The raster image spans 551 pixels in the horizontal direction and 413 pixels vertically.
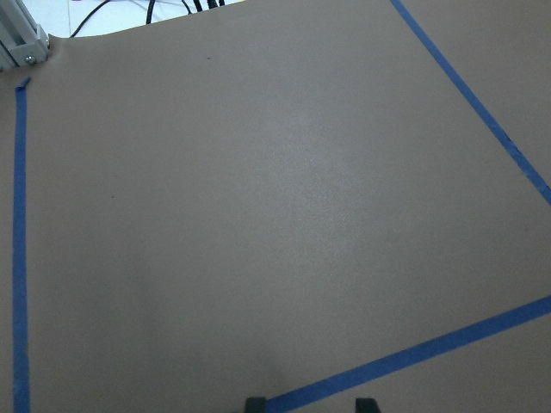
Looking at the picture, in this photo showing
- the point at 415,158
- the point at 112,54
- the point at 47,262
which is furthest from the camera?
the point at 112,54

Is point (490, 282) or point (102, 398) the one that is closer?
point (102, 398)

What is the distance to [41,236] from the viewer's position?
308mm

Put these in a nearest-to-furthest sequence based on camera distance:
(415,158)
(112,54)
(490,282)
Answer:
(490,282) → (415,158) → (112,54)

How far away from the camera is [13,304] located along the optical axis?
0.921 feet

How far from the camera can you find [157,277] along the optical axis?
28.6cm

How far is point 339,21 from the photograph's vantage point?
1.392 feet

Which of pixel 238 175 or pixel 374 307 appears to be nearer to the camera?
pixel 374 307

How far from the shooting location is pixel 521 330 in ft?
0.839

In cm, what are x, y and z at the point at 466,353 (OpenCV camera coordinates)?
(12.0, 9.3, 25.1)

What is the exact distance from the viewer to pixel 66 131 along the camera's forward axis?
0.362 metres

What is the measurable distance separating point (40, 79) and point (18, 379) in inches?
11.34

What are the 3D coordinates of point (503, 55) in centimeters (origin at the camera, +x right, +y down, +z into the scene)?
(22.0, -14.6, 38.6)

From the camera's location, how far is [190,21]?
0.435 meters

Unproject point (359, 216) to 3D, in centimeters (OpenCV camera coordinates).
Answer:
(6.3, 0.9, 30.4)

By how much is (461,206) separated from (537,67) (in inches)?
7.24

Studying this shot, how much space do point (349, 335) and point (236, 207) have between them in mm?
126

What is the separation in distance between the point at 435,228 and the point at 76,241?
271mm

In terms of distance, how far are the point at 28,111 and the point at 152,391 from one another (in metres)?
0.290

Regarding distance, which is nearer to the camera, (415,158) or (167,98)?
(415,158)

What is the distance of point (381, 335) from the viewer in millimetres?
258

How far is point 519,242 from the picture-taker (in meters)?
0.287

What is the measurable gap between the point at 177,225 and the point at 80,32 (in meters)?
0.468
